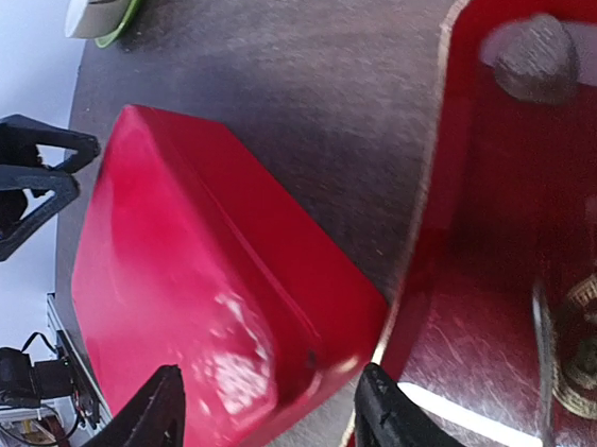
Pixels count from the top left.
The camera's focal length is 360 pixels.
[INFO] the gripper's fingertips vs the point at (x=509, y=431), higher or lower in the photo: Higher.
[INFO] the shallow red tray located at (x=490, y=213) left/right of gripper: Right.
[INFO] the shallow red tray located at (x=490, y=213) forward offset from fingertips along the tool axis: 39 millimeters.
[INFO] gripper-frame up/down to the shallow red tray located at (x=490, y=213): 33 millimeters up.
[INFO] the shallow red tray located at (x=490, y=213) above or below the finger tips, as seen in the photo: Above.
